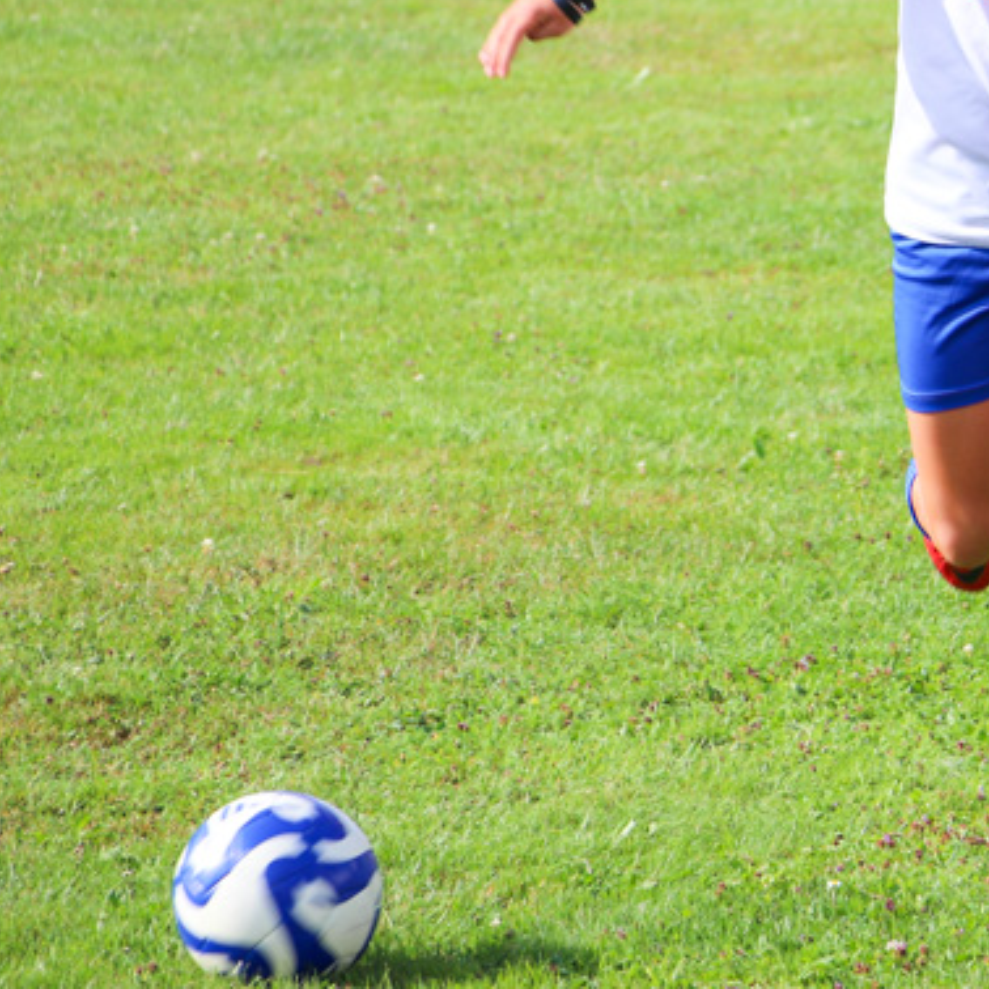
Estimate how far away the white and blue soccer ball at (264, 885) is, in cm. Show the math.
Edges: (172, 888), (383, 888)
Real size ≈ 33.4 cm
Apparent size = 383 − 172 = 211 px
Focal length ≈ 4440 px
Depth = focal length × real size ÷ apparent size = 4440 × 33.4 ÷ 211 = 702.8 cm
